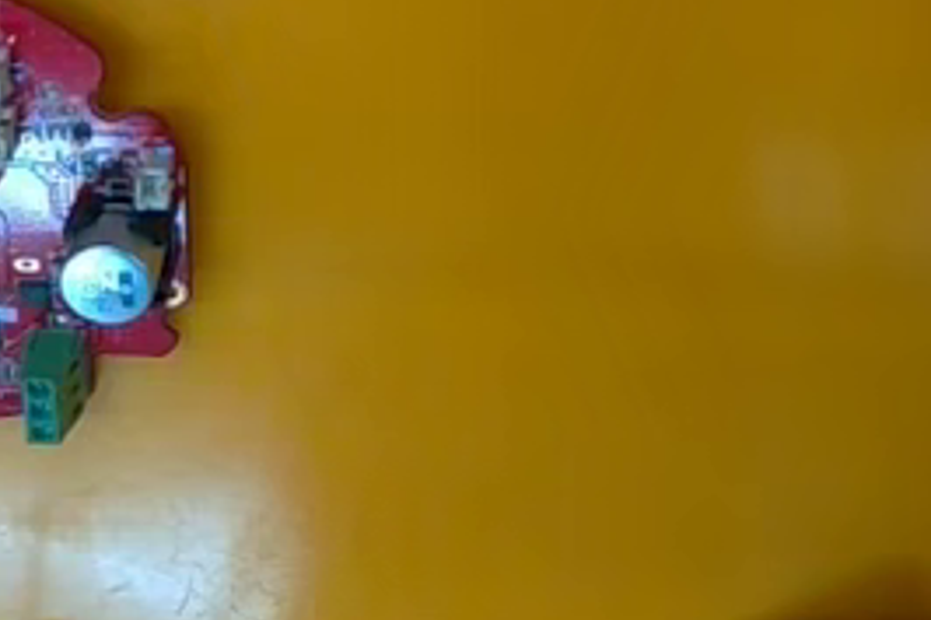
1. What's the green connector block seen at [54, 369]'s width?
1.2 cm
2. How long is the green connector block seen at [54, 369]?
2.1 cm
3. In this picture, how far from the camera is the green connector block seen at [54, 369]?
24.4 cm
